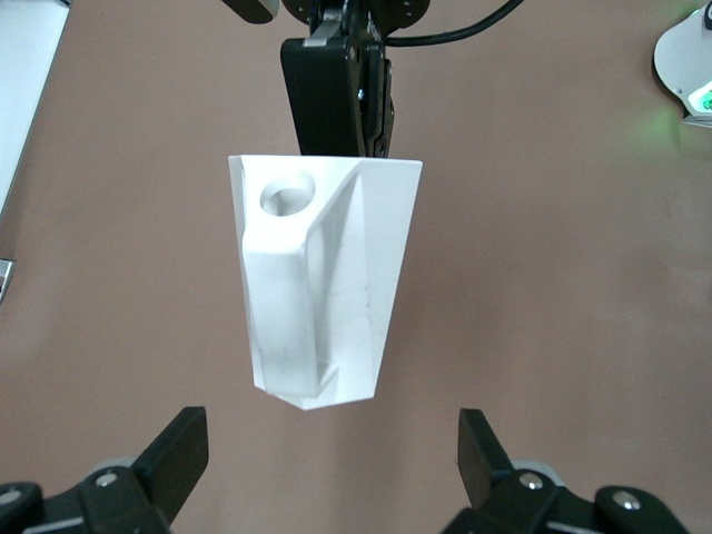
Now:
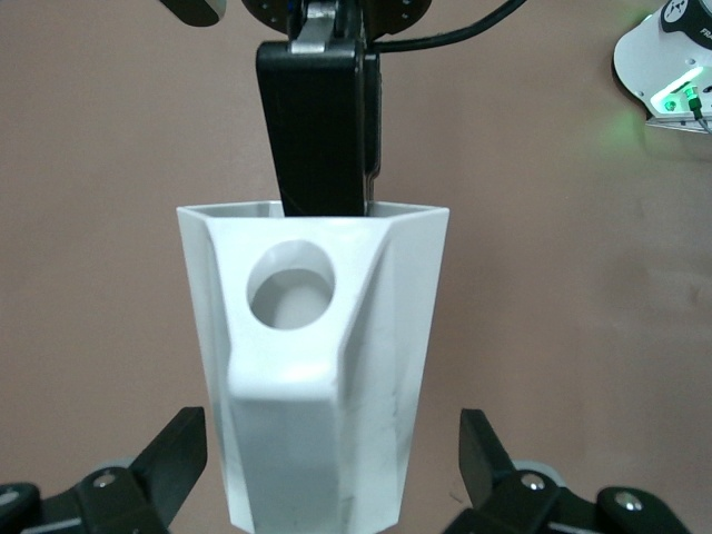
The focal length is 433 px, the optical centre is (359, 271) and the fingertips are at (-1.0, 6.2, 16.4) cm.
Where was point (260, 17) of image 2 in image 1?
[299, 17]
